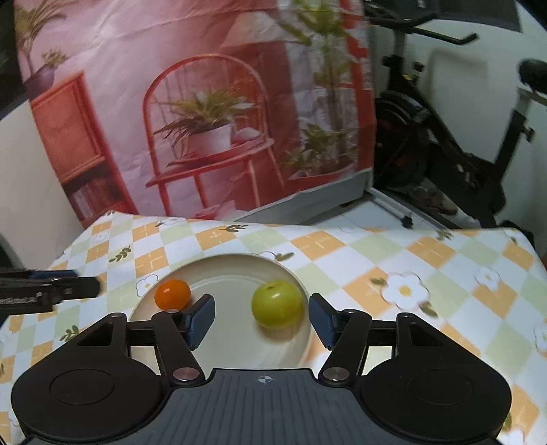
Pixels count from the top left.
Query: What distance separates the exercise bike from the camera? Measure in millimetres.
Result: 910 millimetres.
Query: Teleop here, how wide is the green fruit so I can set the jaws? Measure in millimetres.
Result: 47 millimetres.
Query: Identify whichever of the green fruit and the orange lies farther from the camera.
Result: The orange.
